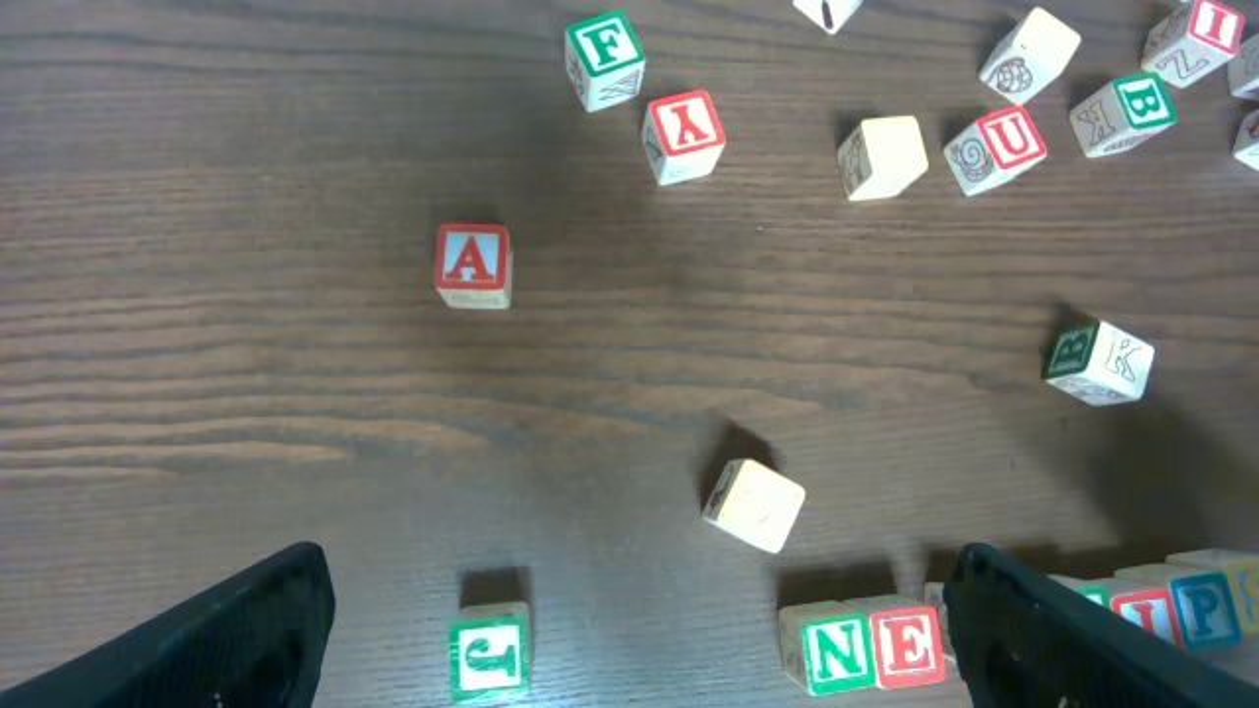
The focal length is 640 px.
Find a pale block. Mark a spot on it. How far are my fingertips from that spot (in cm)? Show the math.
Where the fingertips would meet: pixel (627, 581), depth ≈ 9.5 cm
Pale block: pixel (880, 150), depth ≈ 30.9 cm
Forward = object depth - fingertip depth = 30.9 - 9.5 = 21.4 cm
Right of the fingertips ≈ 12.1 cm
Down from the fingertips ≈ -13.3 cm
Distance = sqrt(forward^2 + right^2 + down^2) = sqrt(21.4^2 + 12.1^2 + (-13.3)^2) = 28.0 cm
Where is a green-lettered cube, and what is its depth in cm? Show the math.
Position in the image: (492, 648)
Opposite edges: (451, 655), (530, 650)
Size in the image = sqrt((530 - 451)^2 + (655 - 650)^2) = 79 px
Actual size ≈ 3.0 cm
Depth = focal length * actual size / size in the image = 640 * 3.0 / 79 = 24.3 cm
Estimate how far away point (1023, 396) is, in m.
0.326
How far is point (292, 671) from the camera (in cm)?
8.6
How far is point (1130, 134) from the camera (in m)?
0.333
